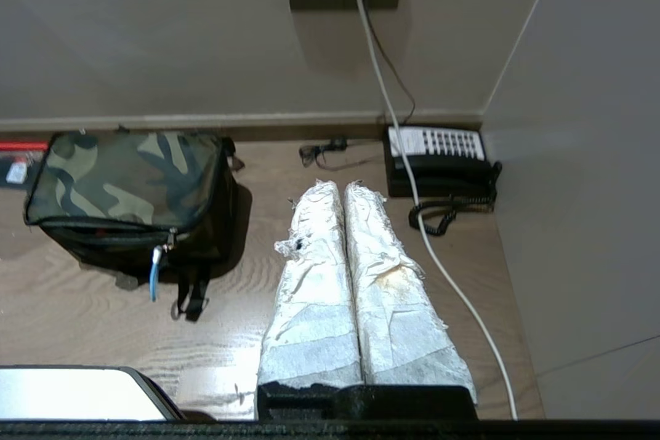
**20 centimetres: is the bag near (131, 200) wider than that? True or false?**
true

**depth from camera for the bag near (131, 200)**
I'd say 65.5 centimetres.

